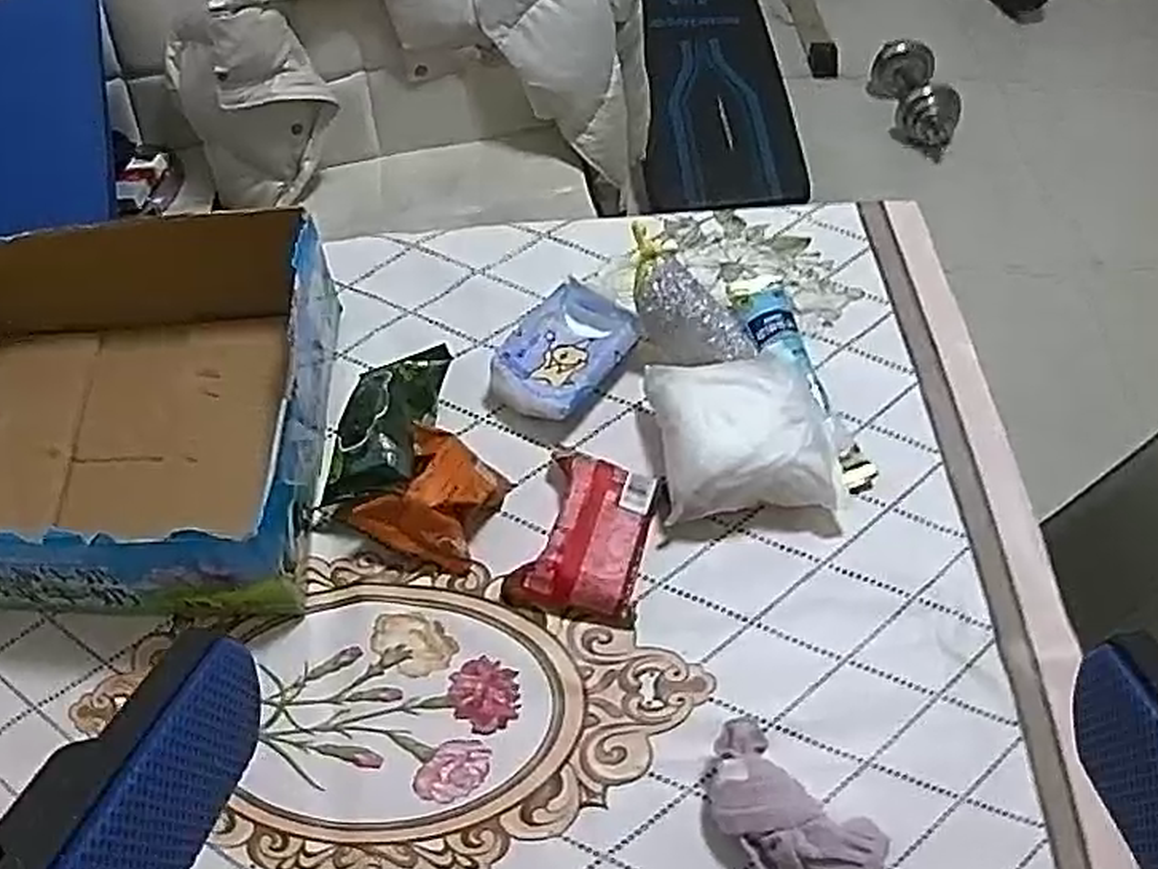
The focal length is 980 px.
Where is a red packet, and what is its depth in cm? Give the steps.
Location: (597, 534)
Edge pixels: (563, 618), (596, 458)
Size in pixels = sqrt((596 - 563)**2 + (618 - 458)**2) = 163 px
True size ~ 10.2 cm
Depth = focal length * true size / size in pixels = 980 * 10.2 / 163 = 61.3 cm
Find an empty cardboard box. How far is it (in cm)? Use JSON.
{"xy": [99, 407], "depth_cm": 65.8}
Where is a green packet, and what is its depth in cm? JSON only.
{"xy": [389, 431], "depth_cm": 60.8}
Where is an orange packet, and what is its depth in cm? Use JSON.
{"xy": [434, 495], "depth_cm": 58.2}
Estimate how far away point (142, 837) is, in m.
0.084
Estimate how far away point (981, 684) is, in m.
0.566
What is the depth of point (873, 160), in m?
1.933
